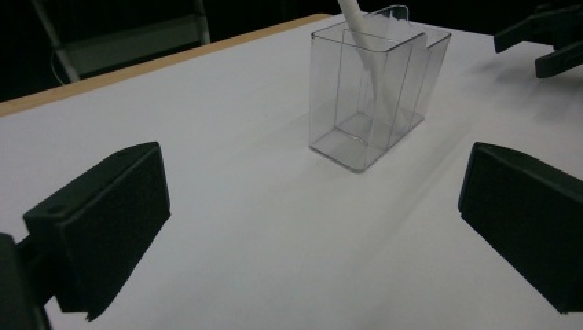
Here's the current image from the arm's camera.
[request] How far away from the viewer does point column 514, row 216 sit (inches)?
[reply] 2.8 inches
[request] Please estimate how far point column 253, row 260 lies from point column 407, row 278. Use inches.
[reply] 3.7 inches
[request] Where along the depth axis is point column 301, row 285, counting from the camera (inches)?
[reply] 7.0 inches
